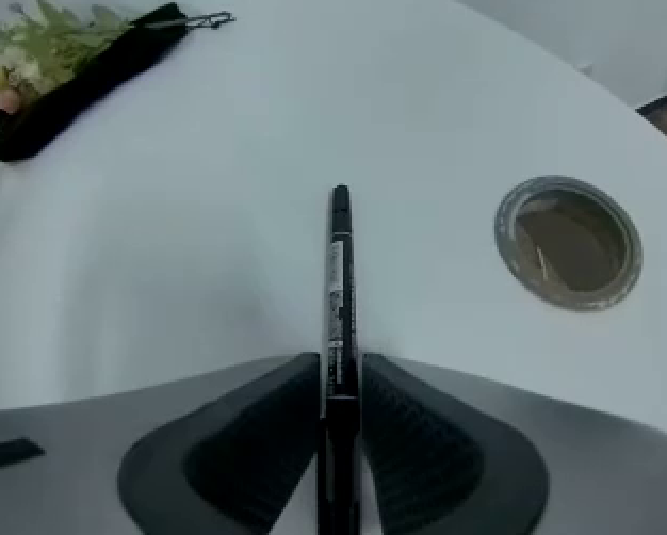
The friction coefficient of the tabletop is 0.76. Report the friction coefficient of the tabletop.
The friction coefficient of the tabletop is 0.76.

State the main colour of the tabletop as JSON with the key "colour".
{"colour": "white"}

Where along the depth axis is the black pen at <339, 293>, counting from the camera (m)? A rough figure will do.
0.14 m

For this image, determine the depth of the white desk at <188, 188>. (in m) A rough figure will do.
0.18 m

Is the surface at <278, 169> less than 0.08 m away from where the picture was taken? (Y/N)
N

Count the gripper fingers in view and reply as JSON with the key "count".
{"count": 2}

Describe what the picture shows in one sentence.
A gripper with two dark fingers holds a slim black pen-like object over a white table, with a round metal-rimmed item to the right and a bunch of flowers beside something black at the top left.

